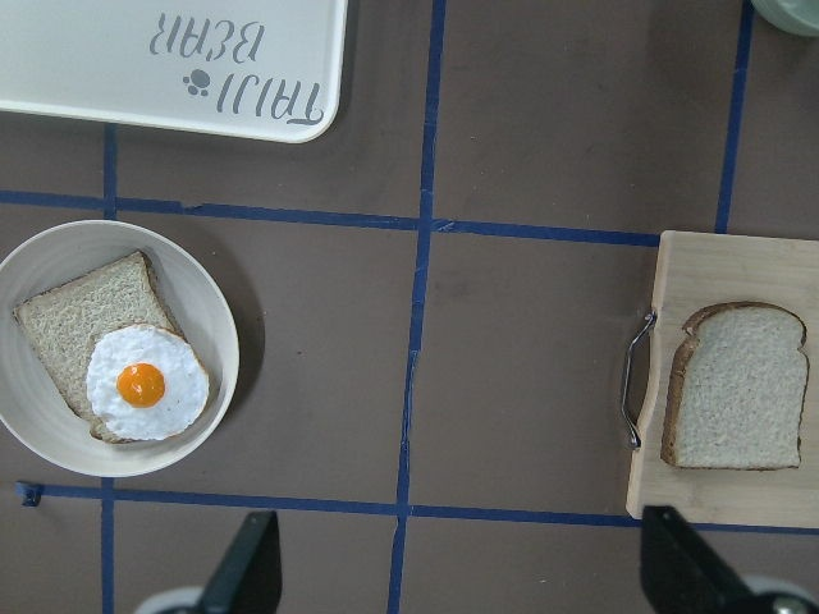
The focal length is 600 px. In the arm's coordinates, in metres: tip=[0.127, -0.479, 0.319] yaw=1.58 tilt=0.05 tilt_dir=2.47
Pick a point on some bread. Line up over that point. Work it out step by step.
Bread: pixel (737, 384)
Where the gripper would land: (416, 349)
Offset right in the image ~ 0.253 m
Offset up in the image ~ -0.033 m
Image right, in the arm's axes = (cos(yaw), sin(yaw)) = (cos(1.58), sin(1.58)) = (-0.009, 1.000)
Image up, in the arm's axes = (-sin(yaw), cos(yaw)) = (-1.000, -0.009)
Move = offset right * image right + offset up * image up = 0.253 * (-0.009, 1.000) + (-0.033) * (-1.000, -0.009) = (0.031, 0.253) m
Target = tip + move = (0.127, -0.479) + (0.031, 0.253) = (0.158, -0.226) m
Distance to move = sqrt(0.031**2 + 0.253**2) = 0.255 m
Lined up to begin with (within 0.02 m)? 0.255 >= 0.02, so no
